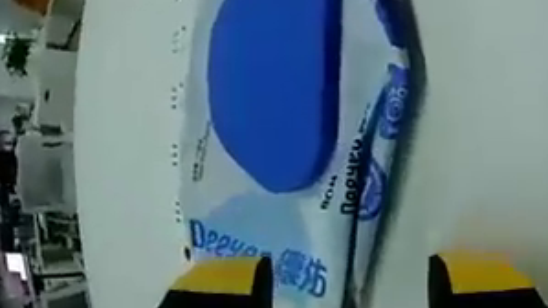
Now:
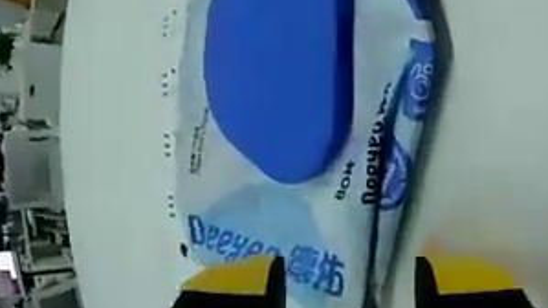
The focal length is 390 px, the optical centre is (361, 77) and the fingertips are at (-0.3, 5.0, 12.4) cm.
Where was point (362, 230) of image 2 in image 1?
[342, 237]
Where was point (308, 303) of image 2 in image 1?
[294, 303]
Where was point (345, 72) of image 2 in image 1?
[331, 93]
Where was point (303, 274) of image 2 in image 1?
[290, 276]
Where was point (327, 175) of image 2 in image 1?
[314, 186]
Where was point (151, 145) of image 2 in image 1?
[159, 154]
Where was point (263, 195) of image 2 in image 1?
[256, 203]
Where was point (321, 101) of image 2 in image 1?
[309, 119]
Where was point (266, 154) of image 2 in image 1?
[261, 166]
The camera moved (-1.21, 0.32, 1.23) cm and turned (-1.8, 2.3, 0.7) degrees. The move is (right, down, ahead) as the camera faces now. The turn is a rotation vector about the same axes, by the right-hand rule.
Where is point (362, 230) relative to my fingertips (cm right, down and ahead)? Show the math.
In image 1: (342, 237)
Lens distortion: small
Without the rotation = (342, 237) rotated by (1.8, -2.3, -0.7) degrees = (328, 224)
Disparity in x = 328 - 362 = -34 px
Pixels from centre = 328 - 361 = -33 px
Depth = (focal length × move right - pixels from centre × move ahead) / disparity = (390 × (-1.21) - (-33) × 1.23) / (-34) = (-471.9 - (-40.59)) / (-34) = -431.31 / (-34) = 12.7 cm
Right of the camera ≈ 0.1 cm
Down from the camera ≈ 5.3 cm
Offset = (right, down, depth) - fingertips = (0.1, 5.3, 12.7) - (-0.3, 5.0, 12.4) = (0.4, 0.3, 0.3) cm
Is that point where the fingertips would close? yes
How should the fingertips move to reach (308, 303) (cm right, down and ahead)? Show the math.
In image 1: (294, 303)
Lens distortion: too large to triangulate
Depth ≈ 13.8 cm
Right of the camera ≈ -2.1 cm
Down from the camera ≈ 9.2 cm
Offset = (right, down, depth) - fingertips = (-2.1, 9.2, 13.8) - (-0.3, 5.0, 12.4) = (-1.8, 4.2, 1.4) cm
Is that point where the fingertips would close? no
